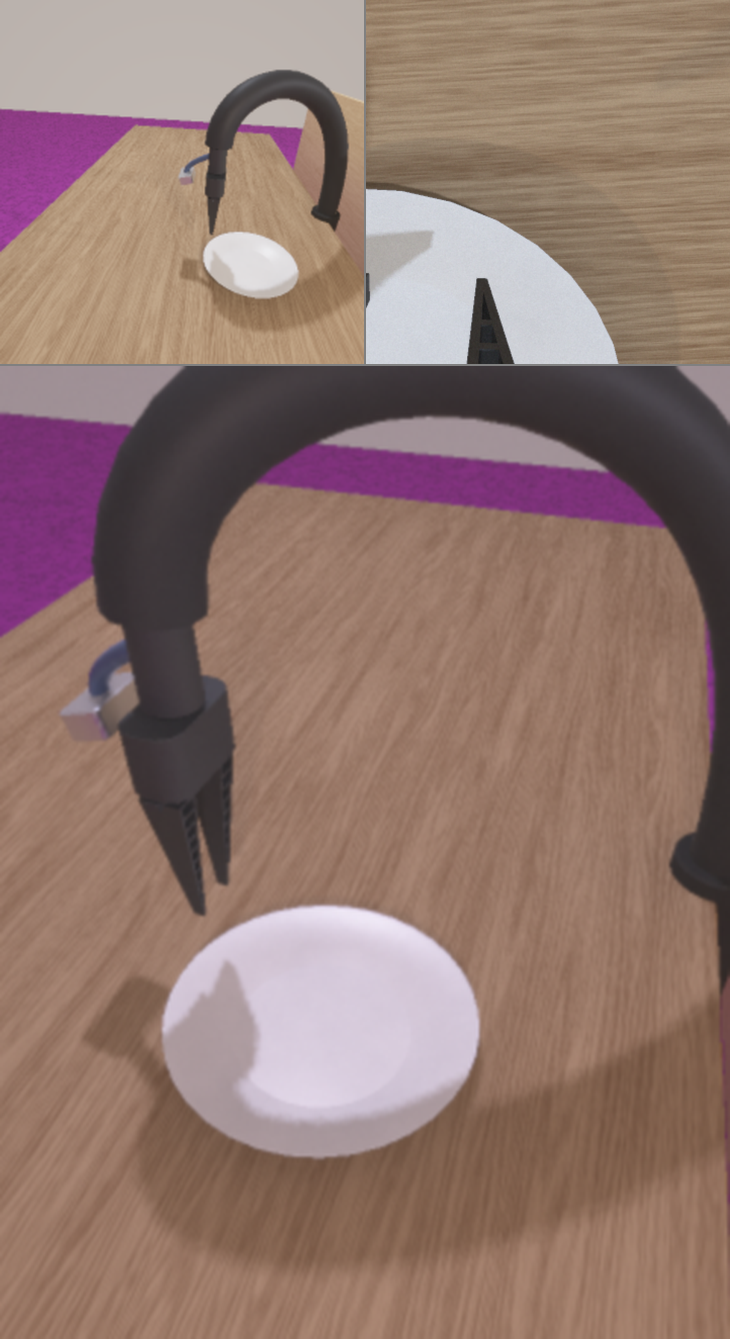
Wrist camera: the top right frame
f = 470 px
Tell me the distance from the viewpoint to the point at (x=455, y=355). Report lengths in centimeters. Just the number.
23.3
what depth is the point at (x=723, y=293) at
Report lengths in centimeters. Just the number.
24.9
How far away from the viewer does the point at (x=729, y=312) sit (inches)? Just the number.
9.9
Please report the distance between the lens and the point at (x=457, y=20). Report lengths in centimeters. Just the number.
19.4
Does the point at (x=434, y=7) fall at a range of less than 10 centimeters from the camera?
No.
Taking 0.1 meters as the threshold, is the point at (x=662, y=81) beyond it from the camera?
Yes.
